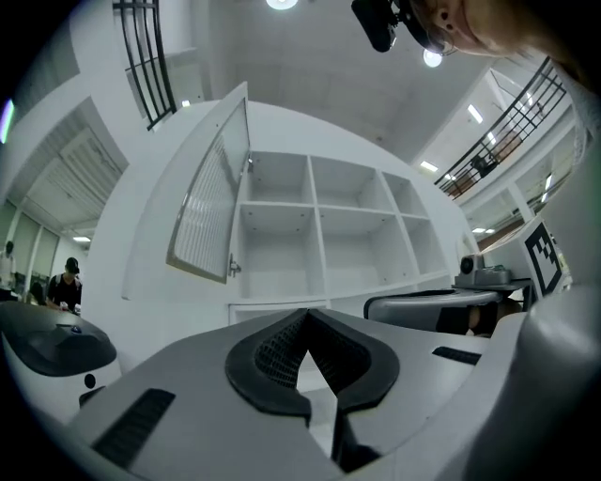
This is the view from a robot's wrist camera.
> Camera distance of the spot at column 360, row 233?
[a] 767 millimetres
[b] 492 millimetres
a
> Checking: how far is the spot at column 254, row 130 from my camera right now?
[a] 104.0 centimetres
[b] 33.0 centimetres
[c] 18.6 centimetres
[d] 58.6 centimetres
a
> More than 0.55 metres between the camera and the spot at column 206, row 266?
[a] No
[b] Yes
a
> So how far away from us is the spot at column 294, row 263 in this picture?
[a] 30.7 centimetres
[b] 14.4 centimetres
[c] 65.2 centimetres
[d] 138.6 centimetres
c
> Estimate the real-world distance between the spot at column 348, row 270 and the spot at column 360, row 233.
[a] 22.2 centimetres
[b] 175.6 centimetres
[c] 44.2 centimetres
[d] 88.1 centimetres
a
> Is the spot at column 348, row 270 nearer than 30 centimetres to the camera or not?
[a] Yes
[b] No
b
